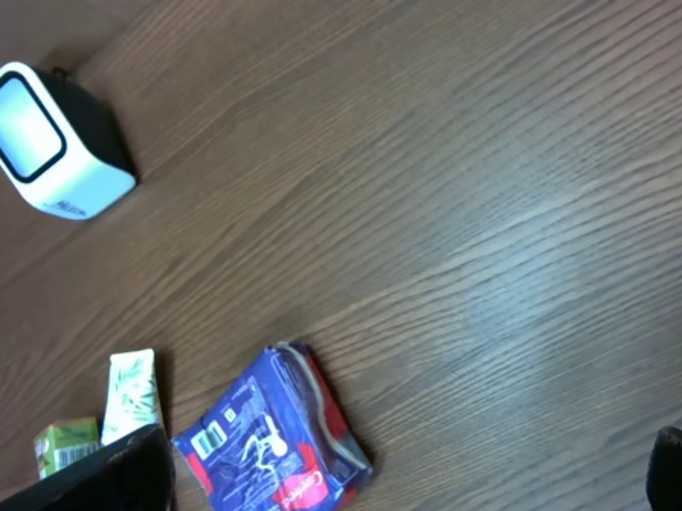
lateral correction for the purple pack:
Left.
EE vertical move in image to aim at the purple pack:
Down.
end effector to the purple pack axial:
198 mm.
